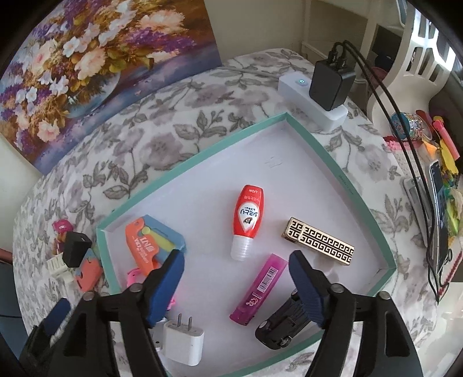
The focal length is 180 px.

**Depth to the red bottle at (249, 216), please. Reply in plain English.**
Somewhere near 7 inches.

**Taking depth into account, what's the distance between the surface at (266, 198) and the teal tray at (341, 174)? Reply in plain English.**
4 inches or so.

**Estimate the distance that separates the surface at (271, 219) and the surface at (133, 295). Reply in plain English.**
Roughly 6 inches.

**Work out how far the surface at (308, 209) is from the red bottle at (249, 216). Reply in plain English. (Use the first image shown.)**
Around 3 inches, point to point.

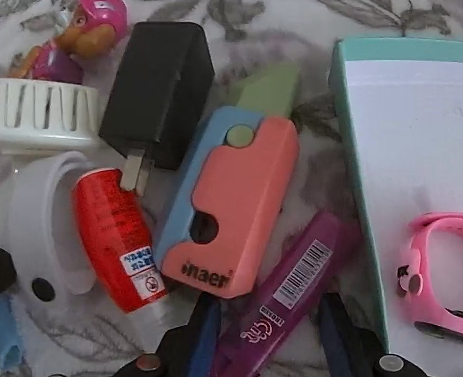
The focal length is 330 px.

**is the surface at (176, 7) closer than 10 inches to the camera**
yep

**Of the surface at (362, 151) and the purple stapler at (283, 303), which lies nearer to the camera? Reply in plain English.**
That would be the purple stapler at (283, 303).

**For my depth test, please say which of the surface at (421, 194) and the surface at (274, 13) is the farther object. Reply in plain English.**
It would be the surface at (274, 13).

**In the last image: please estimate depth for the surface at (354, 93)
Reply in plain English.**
6 inches.

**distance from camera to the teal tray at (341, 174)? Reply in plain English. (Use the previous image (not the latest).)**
That's 7 inches.

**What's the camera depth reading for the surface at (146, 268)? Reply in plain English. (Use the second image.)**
It's about 4 inches away.

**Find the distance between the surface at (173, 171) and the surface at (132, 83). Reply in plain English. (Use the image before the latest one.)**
My estimate is 10 inches.

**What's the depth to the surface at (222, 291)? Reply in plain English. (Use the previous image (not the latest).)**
Maybe 7 inches.

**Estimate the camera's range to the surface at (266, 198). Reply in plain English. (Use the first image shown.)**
I'd say 8 inches.

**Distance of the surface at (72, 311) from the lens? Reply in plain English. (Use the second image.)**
It's about 5 inches away.

